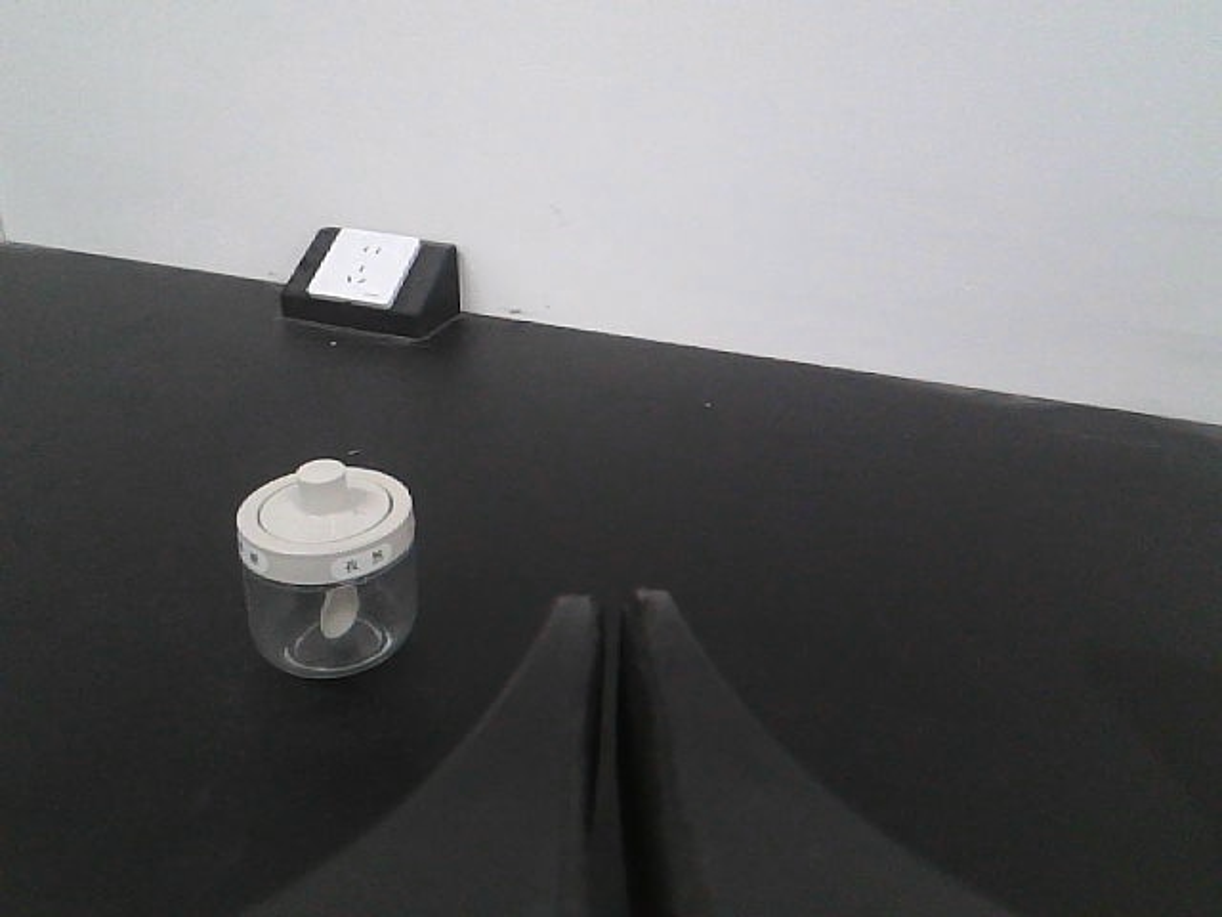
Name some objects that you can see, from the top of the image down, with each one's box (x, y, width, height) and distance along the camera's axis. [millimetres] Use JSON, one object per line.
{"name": "black and white power outlet", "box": [281, 227, 179, 111], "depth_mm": 882}
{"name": "clear jar with white lid", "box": [237, 458, 181, 220], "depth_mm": 411}

